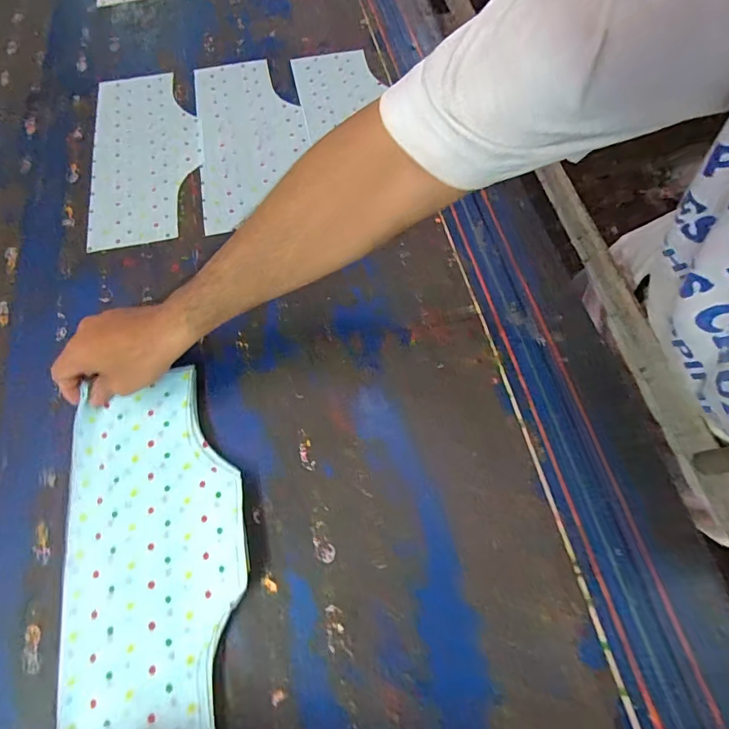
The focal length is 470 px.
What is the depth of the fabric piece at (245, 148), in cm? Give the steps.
Edge pixels: (220, 66), (230, 232)
Physical span ≈ 23.2 cm
Apparent span = √((230 - 220)² + (232 - 66)²) = 166 px
Distance from the camera = focal length × physical span / apparent span = 470 × 23.2 / 166 = 65.7 cm
